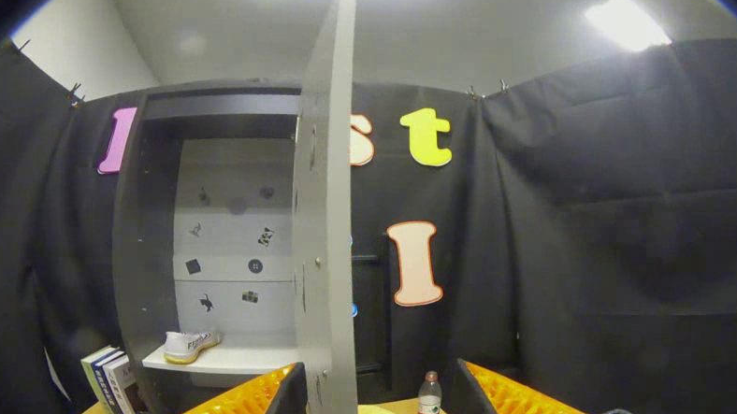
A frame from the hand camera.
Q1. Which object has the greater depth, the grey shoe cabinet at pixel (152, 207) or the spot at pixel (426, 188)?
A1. Of the pair the grey shoe cabinet at pixel (152, 207) and the spot at pixel (426, 188), the one farther out is the spot at pixel (426, 188).

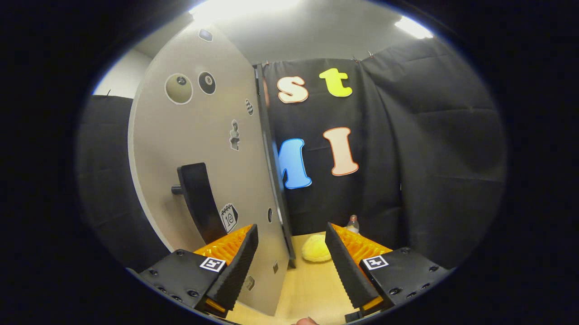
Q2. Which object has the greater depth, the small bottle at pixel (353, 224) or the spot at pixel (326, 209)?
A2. Of the pair the small bottle at pixel (353, 224) and the spot at pixel (326, 209), the one farther out is the spot at pixel (326, 209).

